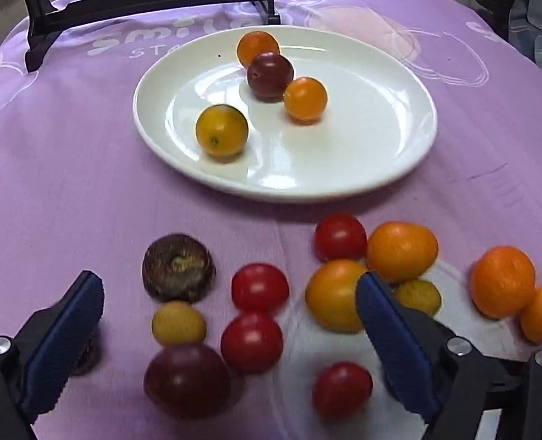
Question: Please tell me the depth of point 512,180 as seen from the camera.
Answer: Close to 26.0 centimeters.

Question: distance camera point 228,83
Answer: That's 31.4 centimeters.

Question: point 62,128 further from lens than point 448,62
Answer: no

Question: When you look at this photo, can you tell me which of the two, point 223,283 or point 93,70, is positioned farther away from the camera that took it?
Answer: Point 93,70, it's more distant.

